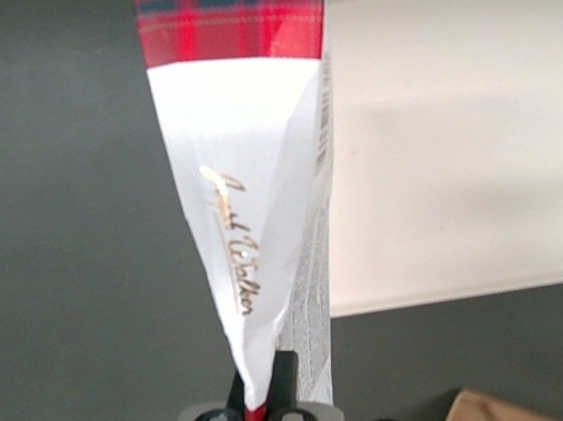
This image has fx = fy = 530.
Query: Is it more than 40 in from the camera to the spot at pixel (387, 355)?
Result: Nope
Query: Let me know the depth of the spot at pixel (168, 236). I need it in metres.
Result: About 0.467 m
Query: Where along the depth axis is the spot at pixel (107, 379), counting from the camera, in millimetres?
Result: About 493 mm
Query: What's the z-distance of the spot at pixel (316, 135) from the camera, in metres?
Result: About 0.121 m
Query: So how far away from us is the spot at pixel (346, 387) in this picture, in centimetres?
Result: About 48.3 cm
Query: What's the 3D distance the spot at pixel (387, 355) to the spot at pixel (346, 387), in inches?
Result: About 1.9 in
